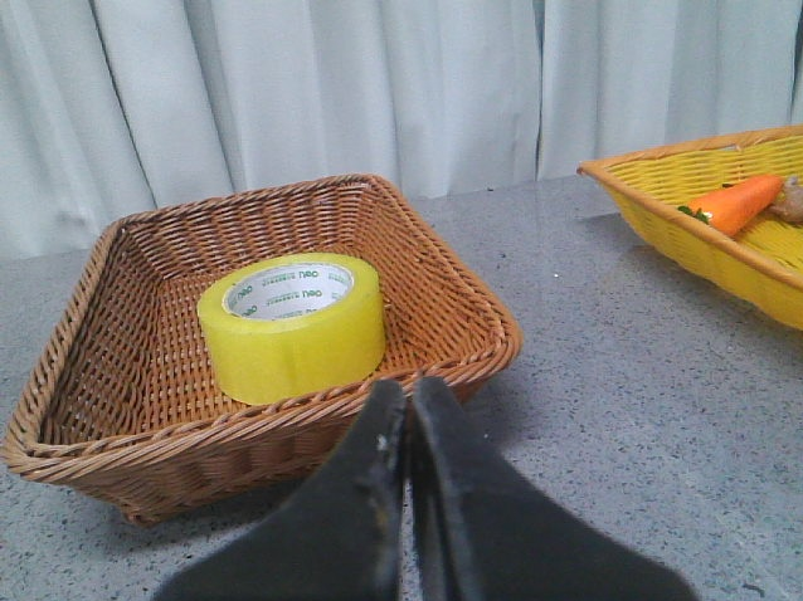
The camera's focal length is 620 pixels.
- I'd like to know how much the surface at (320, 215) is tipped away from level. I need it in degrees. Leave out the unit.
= 71
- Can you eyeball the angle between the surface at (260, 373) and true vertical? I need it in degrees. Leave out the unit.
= 3
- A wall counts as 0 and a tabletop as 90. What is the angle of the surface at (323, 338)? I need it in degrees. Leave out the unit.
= 9
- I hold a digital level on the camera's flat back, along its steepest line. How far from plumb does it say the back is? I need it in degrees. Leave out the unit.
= 28
